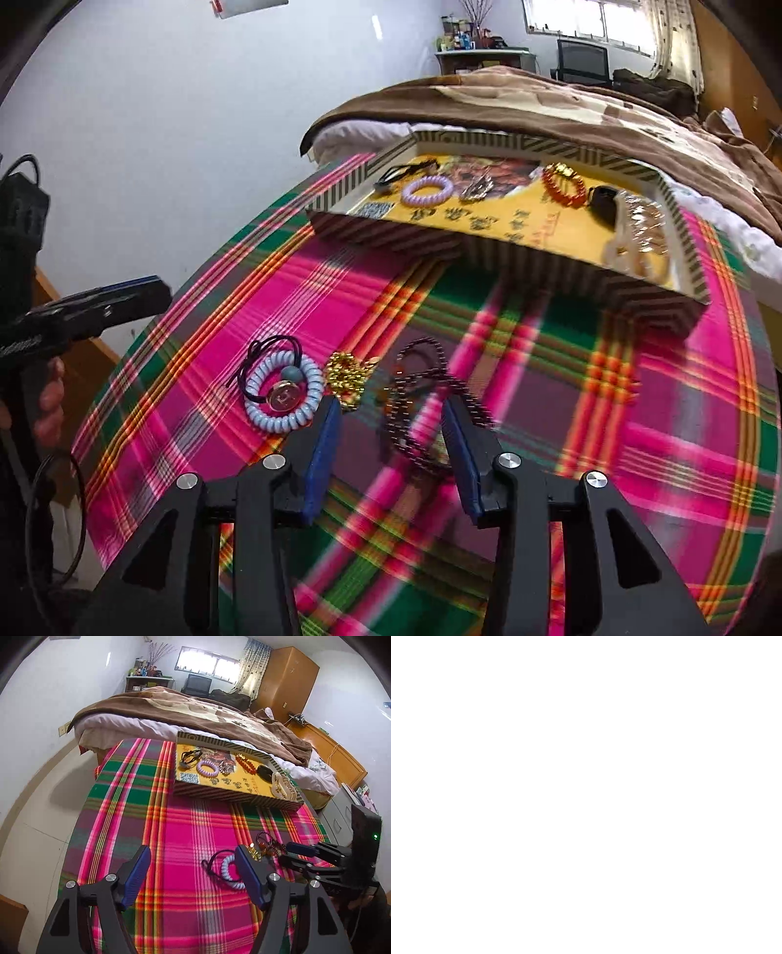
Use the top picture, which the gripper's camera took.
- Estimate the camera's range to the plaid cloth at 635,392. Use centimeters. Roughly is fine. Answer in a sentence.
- The estimated depth of the plaid cloth at 635,392 from the camera is 12 cm.
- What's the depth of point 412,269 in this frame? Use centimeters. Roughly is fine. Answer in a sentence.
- From the lens, point 412,269 is about 22 cm away.
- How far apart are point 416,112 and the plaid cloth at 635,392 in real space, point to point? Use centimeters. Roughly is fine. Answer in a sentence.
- The distance of point 416,112 from the plaid cloth at 635,392 is about 77 cm.
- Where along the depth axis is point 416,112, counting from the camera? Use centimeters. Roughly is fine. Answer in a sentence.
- Point 416,112 appears at a camera distance of 62 cm.
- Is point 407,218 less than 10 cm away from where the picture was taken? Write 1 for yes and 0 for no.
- 0
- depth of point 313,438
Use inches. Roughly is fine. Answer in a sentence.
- The range from the camera to point 313,438 is 4 in.
